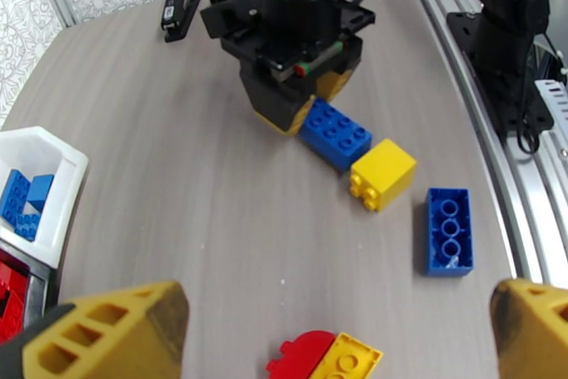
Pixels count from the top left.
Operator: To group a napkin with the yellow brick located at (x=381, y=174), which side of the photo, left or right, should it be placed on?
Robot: Right
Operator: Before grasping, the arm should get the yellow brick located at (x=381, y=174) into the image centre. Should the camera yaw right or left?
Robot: Right
